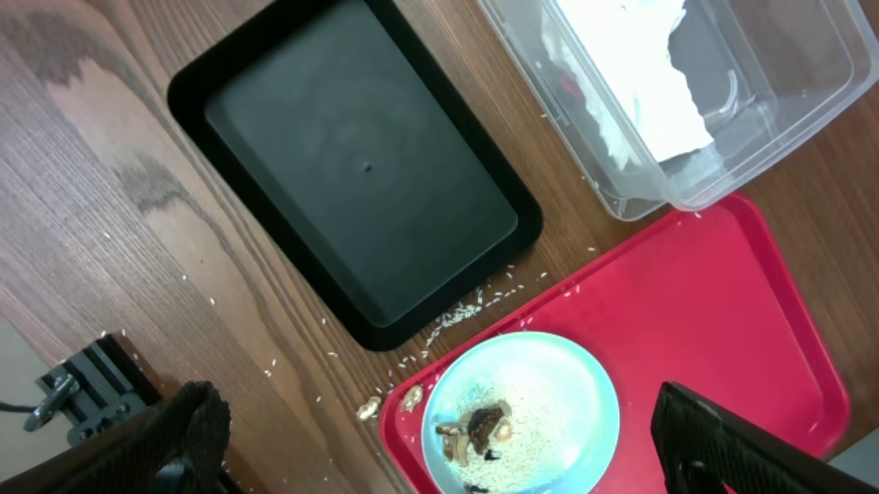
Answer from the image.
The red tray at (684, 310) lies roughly 415 mm from the fingertips.
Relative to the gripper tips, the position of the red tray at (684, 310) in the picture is higher.
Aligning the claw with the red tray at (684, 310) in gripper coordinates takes 239 mm to the right and 174 mm down.
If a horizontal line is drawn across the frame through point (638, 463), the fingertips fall above it.
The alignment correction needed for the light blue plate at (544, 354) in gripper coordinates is 98 mm to the right and 203 mm down.
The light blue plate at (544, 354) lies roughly 345 mm from the fingertips.
